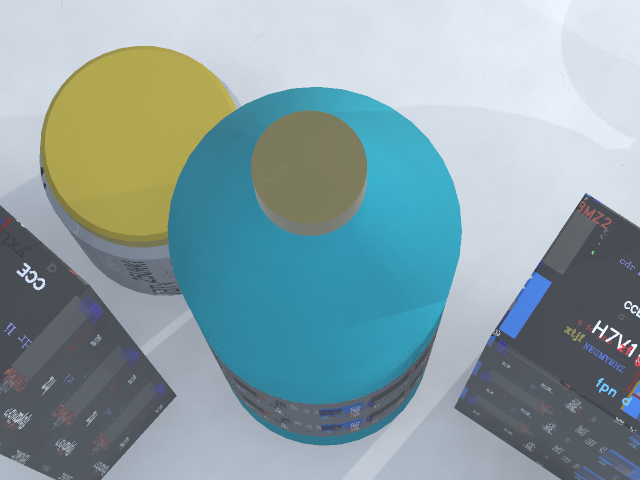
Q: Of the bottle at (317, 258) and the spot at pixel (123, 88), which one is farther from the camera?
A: the spot at pixel (123, 88)
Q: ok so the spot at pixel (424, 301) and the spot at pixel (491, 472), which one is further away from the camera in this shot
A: the spot at pixel (491, 472)
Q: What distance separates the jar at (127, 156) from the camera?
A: 69 cm
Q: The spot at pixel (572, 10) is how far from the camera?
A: 81 cm
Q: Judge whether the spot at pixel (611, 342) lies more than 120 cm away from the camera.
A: no
